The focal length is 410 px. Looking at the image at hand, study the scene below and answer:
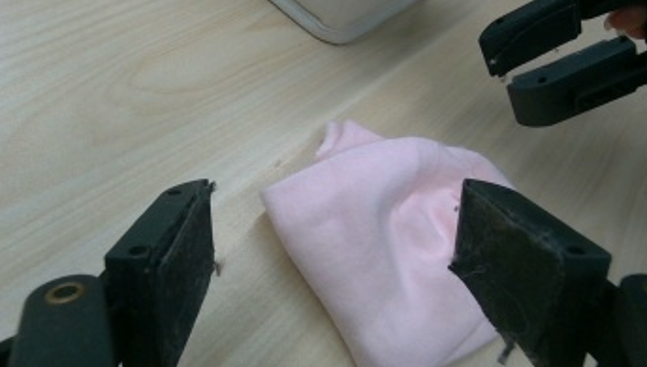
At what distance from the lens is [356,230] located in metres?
0.149

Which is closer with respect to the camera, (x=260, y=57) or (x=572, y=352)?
(x=572, y=352)

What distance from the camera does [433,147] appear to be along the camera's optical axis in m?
0.174

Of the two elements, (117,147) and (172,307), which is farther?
(117,147)

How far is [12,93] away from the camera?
0.522 feet

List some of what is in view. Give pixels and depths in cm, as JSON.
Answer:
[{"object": "cloth", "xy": [384, 253], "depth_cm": 15.3}]

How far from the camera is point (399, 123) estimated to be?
0.206m

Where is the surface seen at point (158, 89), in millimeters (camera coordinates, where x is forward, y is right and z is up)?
(179, -74, 42)

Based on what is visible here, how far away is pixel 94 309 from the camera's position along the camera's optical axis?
0.193 ft

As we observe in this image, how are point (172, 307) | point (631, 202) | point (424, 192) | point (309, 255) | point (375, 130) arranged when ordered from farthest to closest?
1. point (631, 202)
2. point (375, 130)
3. point (424, 192)
4. point (309, 255)
5. point (172, 307)

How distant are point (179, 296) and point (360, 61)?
177 millimetres

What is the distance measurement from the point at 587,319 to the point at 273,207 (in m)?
0.100

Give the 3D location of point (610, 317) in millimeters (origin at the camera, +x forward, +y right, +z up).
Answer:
(69, 47, -22)

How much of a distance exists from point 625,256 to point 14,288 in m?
0.254

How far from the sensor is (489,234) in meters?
0.090

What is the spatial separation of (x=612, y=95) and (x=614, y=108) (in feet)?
0.437

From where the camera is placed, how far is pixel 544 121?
16.2cm

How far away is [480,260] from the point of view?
3.73 inches
